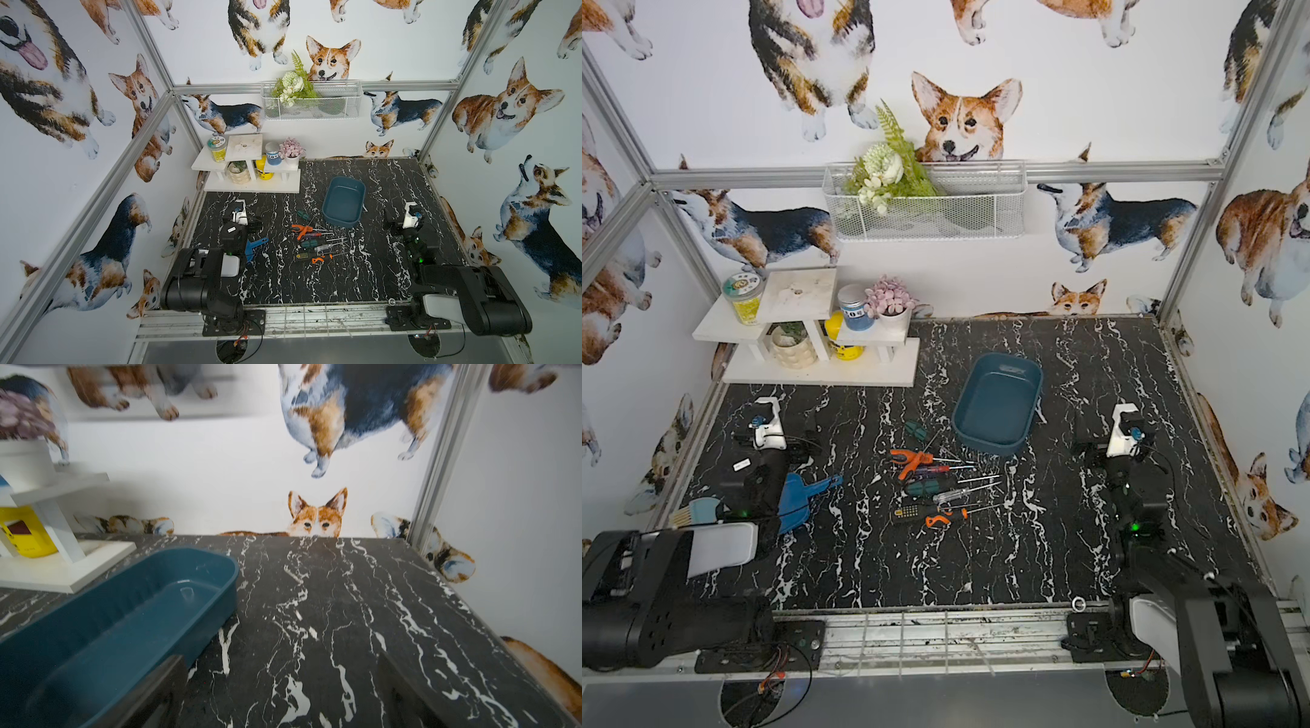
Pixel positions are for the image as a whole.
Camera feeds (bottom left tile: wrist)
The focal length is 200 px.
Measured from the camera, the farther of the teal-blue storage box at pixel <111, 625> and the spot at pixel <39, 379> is the spot at pixel <39, 379>.
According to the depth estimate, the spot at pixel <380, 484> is 48.1 cm from the camera.
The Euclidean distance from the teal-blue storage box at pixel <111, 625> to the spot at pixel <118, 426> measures 44.3 cm.
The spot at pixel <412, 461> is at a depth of 45.2 cm.
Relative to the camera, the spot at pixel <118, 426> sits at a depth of 48.2 cm.
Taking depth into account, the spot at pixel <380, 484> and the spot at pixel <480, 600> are 28.3 cm apart.
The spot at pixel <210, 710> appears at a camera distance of 20.2 cm.
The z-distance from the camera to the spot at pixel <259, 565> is 41.0 cm.
